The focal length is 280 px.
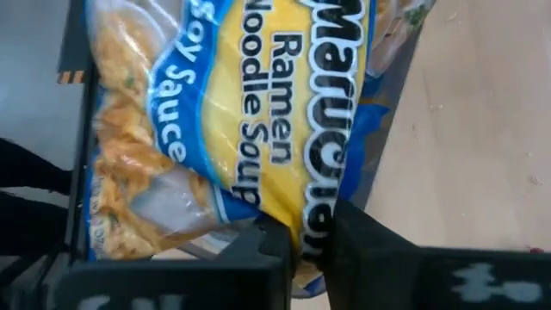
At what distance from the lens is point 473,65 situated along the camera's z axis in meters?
0.23

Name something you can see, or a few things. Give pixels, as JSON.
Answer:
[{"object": "blue-yellow Maruchan packet", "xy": [257, 112]}]

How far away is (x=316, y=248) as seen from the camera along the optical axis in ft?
0.26

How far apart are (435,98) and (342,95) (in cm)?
18.9

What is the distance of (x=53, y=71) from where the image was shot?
49.33 inches

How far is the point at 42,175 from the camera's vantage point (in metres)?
0.89

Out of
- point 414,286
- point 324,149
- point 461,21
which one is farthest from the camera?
point 461,21

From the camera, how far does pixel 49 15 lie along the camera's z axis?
51.96 inches

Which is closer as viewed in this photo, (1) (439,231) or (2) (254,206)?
(2) (254,206)

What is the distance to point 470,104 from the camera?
21.9 cm

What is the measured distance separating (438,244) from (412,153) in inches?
2.71

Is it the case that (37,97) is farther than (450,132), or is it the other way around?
(37,97)

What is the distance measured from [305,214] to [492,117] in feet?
0.71

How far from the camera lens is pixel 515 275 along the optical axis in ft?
0.11

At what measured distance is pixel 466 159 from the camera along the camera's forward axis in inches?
8.28

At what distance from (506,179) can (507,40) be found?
0.380 feet

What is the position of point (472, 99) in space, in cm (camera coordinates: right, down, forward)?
(15.7, -4.5, 21.9)

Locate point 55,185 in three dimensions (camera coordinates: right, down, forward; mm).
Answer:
(-757, 102, 955)
